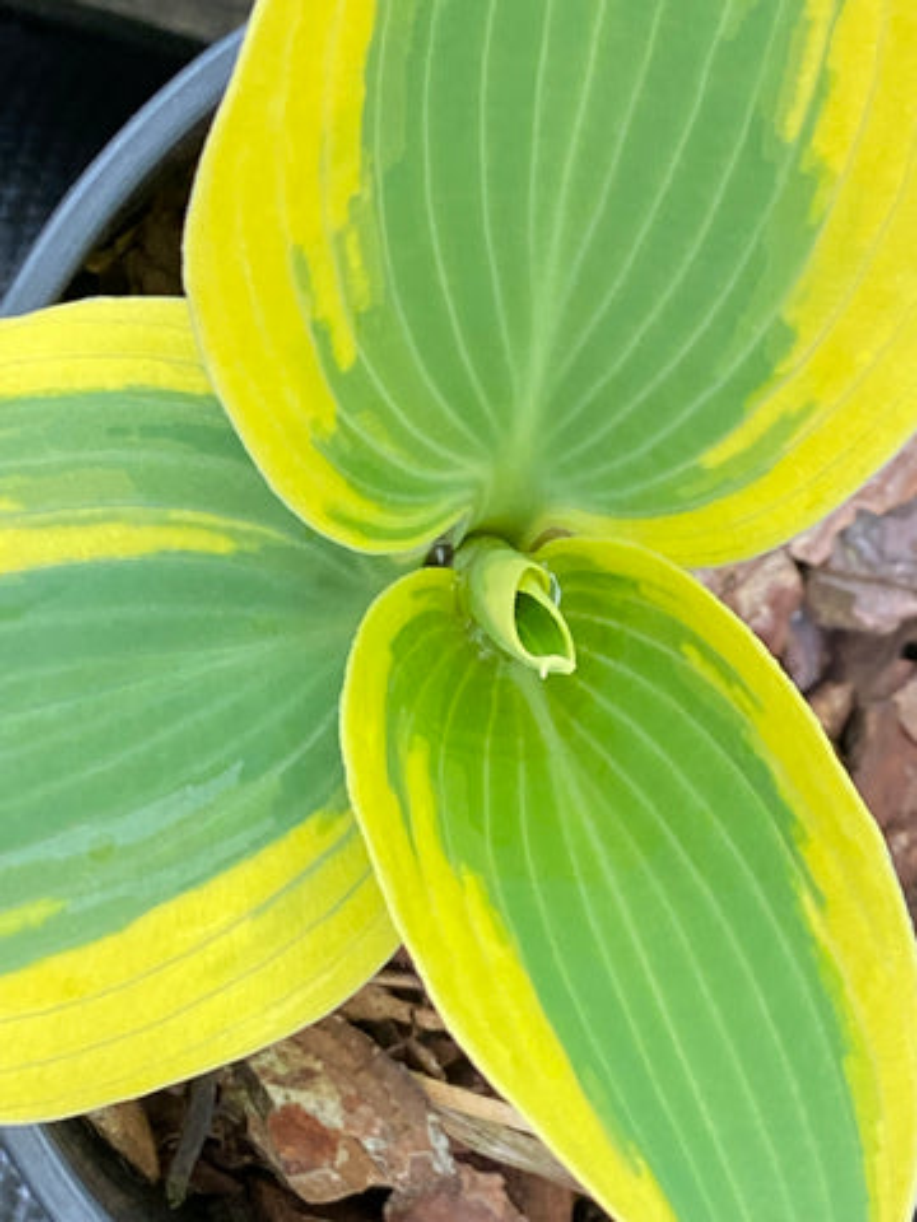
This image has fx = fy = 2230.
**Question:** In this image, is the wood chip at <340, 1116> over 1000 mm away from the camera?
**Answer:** no

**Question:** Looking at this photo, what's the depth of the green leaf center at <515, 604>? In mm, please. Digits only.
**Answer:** 326

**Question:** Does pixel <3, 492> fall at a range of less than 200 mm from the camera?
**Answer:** no

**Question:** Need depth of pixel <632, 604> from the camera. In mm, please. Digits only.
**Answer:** 331

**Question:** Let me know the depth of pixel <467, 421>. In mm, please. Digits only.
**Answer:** 324

